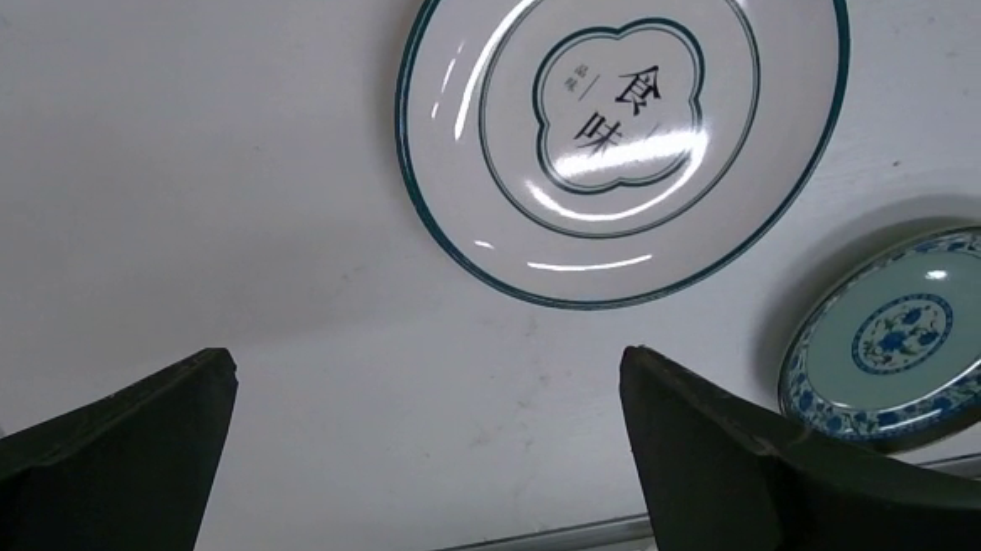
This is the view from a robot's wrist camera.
What is the remaining forward travel for the fingers to reach the white ringed plate at (620, 86)? Don't use digits.
One hundred forty-nine millimetres
hmm, the teal-blue patterned plate at (897, 340)... left of my hand or right?
Right
How far in the gripper's pointing direction does the teal-blue patterned plate at (897, 340) lie beyond the fingertips? Don't use digits.
One hundred sixteen millimetres
I'm aiming for the white ringed plate at (620, 86): left or right from here?
Right
